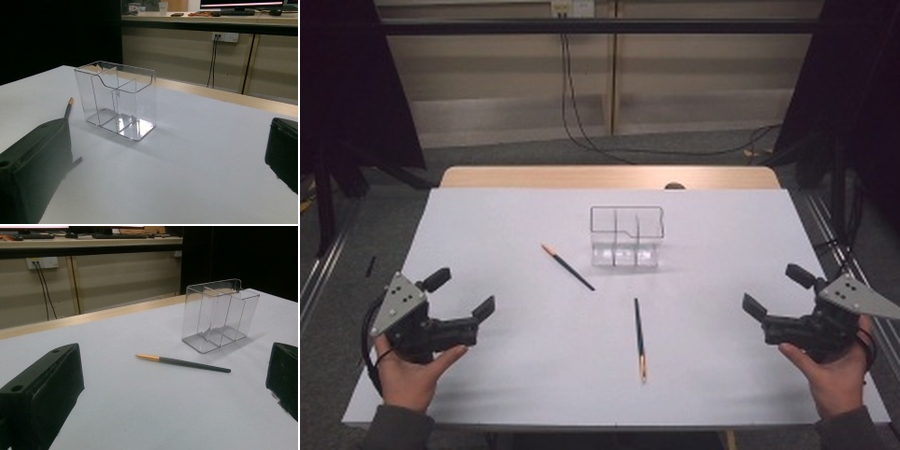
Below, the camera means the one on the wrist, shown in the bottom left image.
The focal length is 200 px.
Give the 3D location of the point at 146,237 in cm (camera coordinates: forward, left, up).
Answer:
(172.9, 1.9, 85.9)

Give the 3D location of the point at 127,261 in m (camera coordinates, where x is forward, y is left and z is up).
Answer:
(1.625, 0.174, 0.617)

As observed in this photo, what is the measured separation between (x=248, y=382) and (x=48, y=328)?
41.0 centimetres

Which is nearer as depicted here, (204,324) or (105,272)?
(204,324)

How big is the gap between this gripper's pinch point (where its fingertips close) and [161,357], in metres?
0.218

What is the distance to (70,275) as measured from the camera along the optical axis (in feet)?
4.640

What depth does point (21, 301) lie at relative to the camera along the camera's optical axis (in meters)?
1.295

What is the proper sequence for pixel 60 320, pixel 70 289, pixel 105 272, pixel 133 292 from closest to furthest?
1. pixel 60 320
2. pixel 70 289
3. pixel 105 272
4. pixel 133 292

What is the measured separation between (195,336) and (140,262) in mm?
1503

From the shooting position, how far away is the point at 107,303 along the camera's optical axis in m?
1.688

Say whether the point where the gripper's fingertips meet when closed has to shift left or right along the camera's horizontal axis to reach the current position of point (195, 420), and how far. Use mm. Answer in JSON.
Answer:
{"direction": "right", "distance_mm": 39}

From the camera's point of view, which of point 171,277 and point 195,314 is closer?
point 195,314

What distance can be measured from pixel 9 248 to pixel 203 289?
3.156 ft

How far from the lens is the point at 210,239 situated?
55.14 inches

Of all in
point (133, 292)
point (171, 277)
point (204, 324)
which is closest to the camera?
point (204, 324)

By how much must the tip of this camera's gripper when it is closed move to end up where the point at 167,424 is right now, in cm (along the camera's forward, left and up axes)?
(10.7, -0.7, -8.7)

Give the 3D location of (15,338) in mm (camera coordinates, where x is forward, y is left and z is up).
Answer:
(369, 241, -1)

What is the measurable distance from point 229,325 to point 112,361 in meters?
0.204

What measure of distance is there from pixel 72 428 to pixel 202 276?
4.938 ft

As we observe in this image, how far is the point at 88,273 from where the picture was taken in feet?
4.902

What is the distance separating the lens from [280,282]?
3.876ft

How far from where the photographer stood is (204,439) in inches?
8.05

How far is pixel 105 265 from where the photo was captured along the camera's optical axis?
1544 millimetres

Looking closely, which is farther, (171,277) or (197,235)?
(171,277)

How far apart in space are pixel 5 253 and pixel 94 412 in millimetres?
953

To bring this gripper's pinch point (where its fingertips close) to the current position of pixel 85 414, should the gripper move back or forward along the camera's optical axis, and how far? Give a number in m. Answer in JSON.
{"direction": "forward", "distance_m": 0.117}

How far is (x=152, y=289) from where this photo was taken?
6.195 feet
